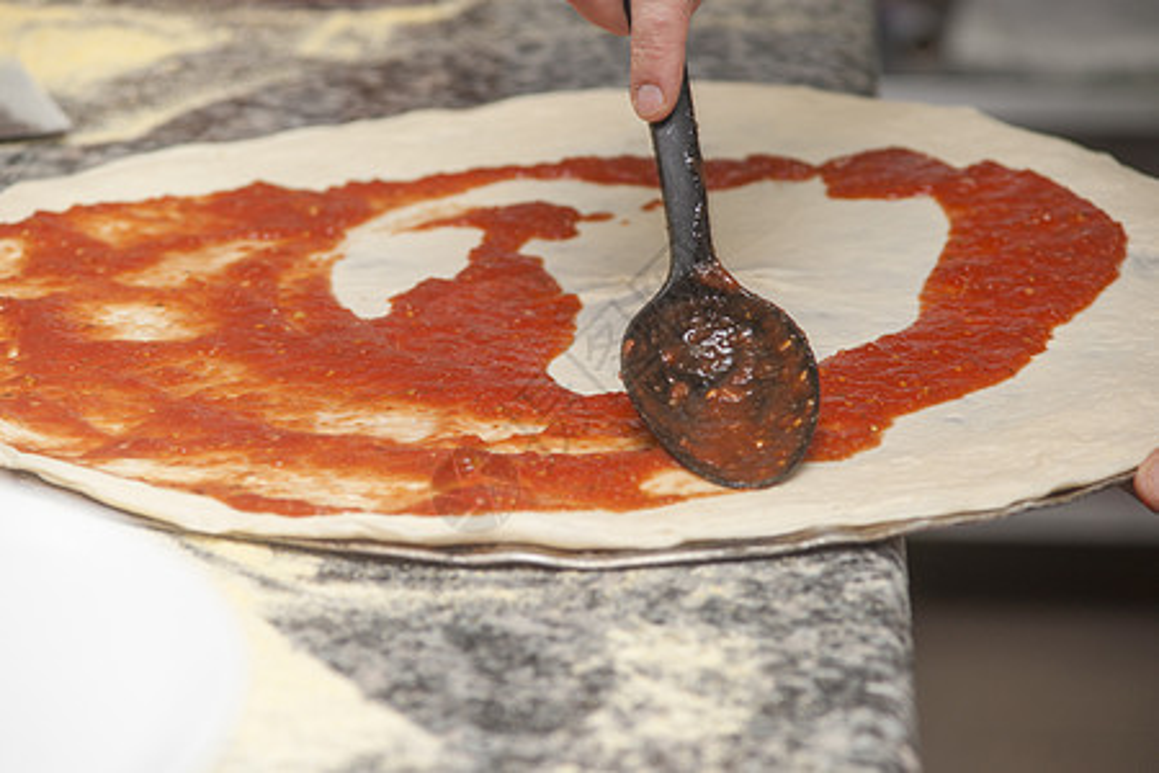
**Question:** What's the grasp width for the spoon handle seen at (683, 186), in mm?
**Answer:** 15 mm

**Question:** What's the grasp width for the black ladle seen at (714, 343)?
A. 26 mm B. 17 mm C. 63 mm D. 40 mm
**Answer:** C. 63 mm

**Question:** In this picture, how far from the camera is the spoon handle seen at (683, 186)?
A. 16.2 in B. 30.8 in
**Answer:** B. 30.8 in

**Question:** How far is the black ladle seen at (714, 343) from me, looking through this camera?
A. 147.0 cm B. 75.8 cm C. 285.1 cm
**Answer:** B. 75.8 cm

